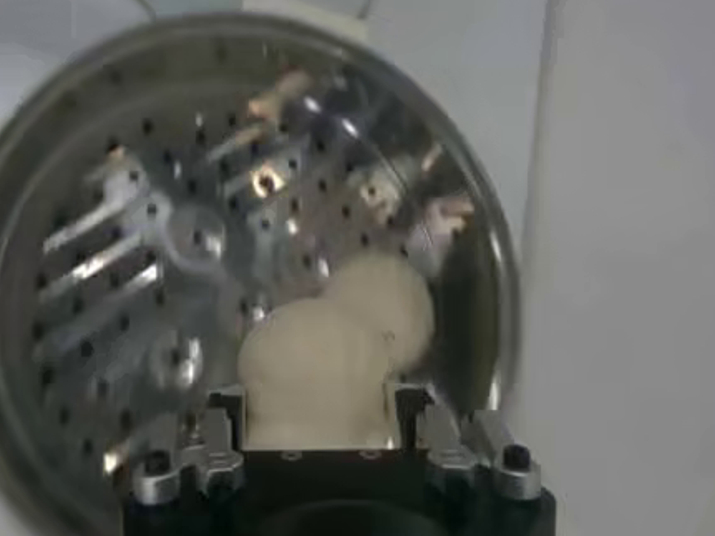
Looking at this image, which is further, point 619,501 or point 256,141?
point 619,501

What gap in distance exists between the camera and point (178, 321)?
12.40 inches

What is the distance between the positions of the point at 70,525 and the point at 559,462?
0.436 metres

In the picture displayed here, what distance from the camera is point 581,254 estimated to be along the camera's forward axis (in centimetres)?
57.0

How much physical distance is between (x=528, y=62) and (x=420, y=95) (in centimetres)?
34.2

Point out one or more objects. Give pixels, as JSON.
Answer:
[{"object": "cream-white baozi", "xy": [317, 377]}]

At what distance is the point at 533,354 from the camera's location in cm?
54.3

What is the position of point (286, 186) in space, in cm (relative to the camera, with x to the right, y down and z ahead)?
(-4.7, -5.3, 35.4)

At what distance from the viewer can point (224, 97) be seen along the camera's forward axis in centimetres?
34.2

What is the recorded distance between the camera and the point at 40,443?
27.1 cm

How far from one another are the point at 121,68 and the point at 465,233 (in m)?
0.217

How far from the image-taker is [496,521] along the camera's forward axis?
0.469 ft

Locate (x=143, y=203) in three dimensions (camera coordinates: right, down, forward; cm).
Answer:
(-12.8, -3.9, 31.6)

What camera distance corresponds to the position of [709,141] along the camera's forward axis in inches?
25.10

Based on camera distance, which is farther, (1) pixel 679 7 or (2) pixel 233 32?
(1) pixel 679 7

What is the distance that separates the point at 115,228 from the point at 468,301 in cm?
21.2

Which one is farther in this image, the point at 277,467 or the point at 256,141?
the point at 256,141

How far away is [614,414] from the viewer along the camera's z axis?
1.837 feet
